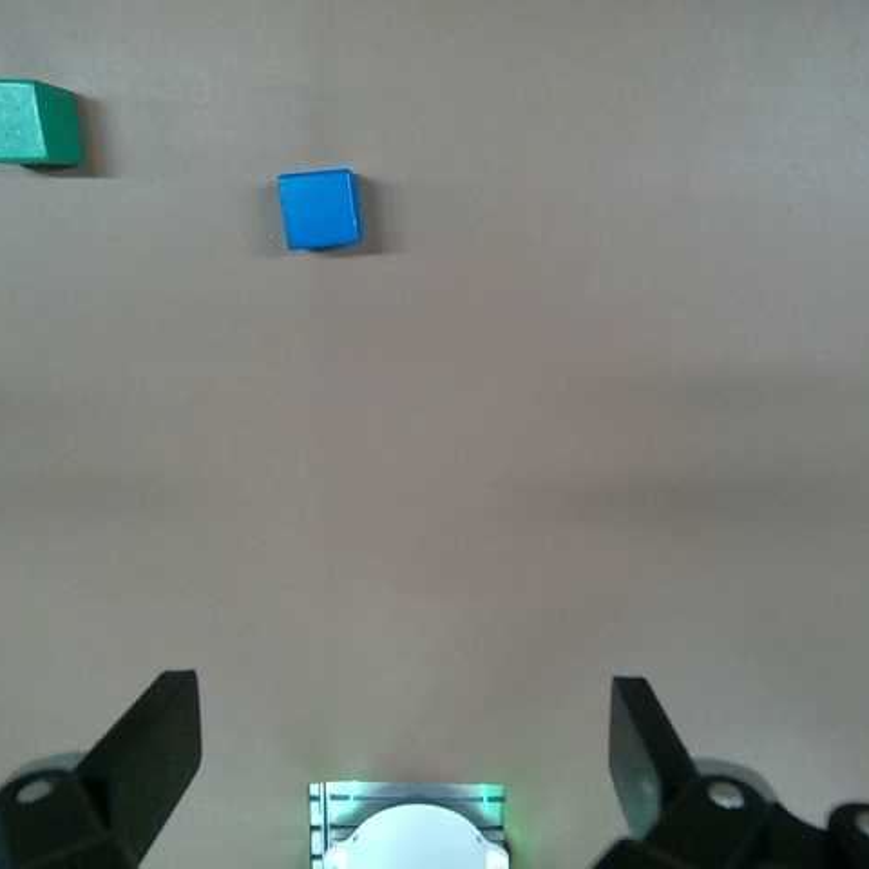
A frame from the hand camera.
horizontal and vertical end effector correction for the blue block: left by 8 cm; up by 17 cm
